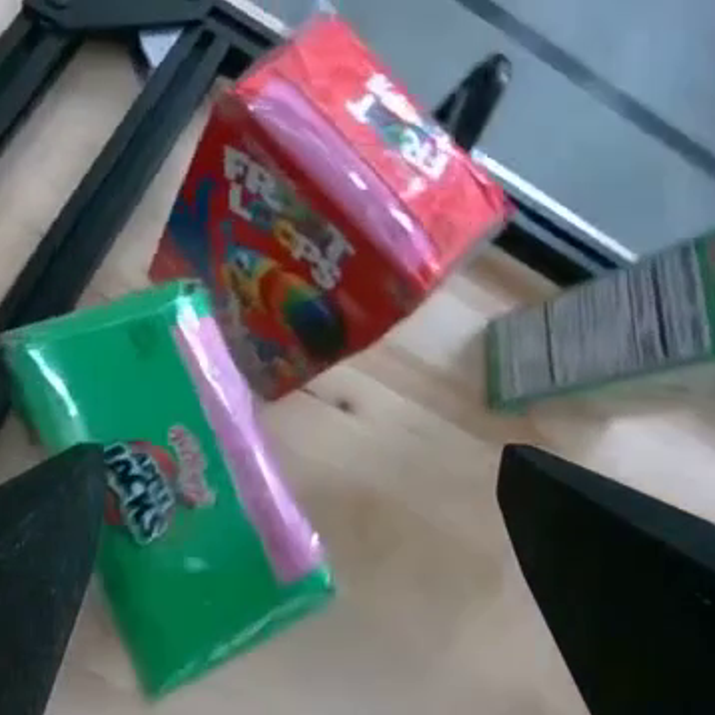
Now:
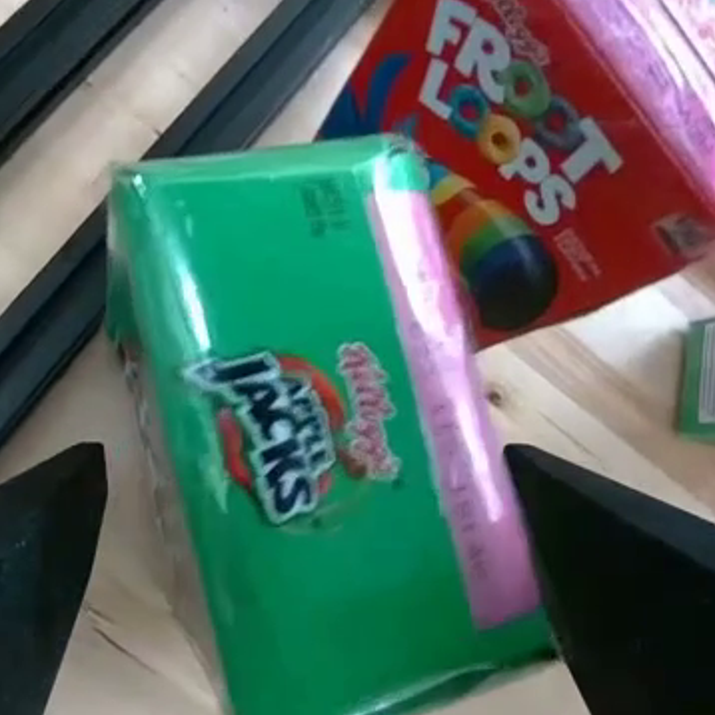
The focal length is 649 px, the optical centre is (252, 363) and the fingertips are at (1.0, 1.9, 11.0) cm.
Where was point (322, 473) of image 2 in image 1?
[167, 509]
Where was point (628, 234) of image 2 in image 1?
[372, 294]
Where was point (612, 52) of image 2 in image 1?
[329, 188]
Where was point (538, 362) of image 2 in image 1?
[374, 372]
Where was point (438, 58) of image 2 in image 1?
[234, 182]
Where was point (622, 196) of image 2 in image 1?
[362, 271]
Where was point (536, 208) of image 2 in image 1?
[319, 278]
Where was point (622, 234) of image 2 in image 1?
[369, 294]
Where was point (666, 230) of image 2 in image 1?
[390, 292]
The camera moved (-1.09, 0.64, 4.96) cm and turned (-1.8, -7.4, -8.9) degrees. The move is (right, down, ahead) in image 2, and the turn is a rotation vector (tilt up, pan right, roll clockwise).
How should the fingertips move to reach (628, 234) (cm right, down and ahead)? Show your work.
In image 1: (372, 294)
Lens distortion: small
Corrected for the turn = (372, 294) rotated by (1.8, 7.4, 8.9) degrees = (473, 297)
Parallax in x = 473 - 628 = -155 px
Pixels from centre = 473 - 252 = 221 px
Depth = (focal length * move right - pixels from centre * move ahead) / parallax = (649 * (-1.09) - 221 * 4.96) / (-155) = (-707.41 - 1096.16) / (-155) = -1803.57 / (-155) = 11.6 cm
Right of the camera = (x - centre x) * depth / focal length = (628 - 252) * 11.6 / 649 = 6.7 cm
Down from the camera = (y - centre y) * depth / focal length = (234 - 363) * 11.6 / 649 = -2.3 cm
Offset = (right, down, depth) - fingertips = (6.7, -2.3, 11.6) - (1.0, 1.9, 11.0) = (5.7, -4.2, 0.6) cm
Between the fingers? no
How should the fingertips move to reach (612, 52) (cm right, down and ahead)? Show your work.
In image 1: (329, 188)
Lens distortion: small
Corrected for the turn = (329, 188) rotated by (1.8, 7.4, 8.9) degrees = (446, 182)
Parallax in x = 446 - 612 = -166 px
Pixels from centre = 446 - 252 = 194 px
Depth = (focal length * move right - pixels from centre * move ahead) / parallax = (649 * (-1.09) - 194 * 4.96) / (-166) = (-707.41 - 962.24) / (-166) = -1669.65 / (-166) = 10.1 cm
Right of the camera = (x - centre x) * depth / focal length = (612 - 252) * 10.1 / 649 = 5.6 cm
Down from the camera = (y - centre y) * depth / focal length = (52 - 363) * 10.1 / 649 = -4.8 cm
Offset = (right, down, depth) - fingertips = (5.6, -4.8, 10.1) - (1.0, 1.9, 11.0) = (4.6, -6.7, -0.9) cm
Between the fingers? no
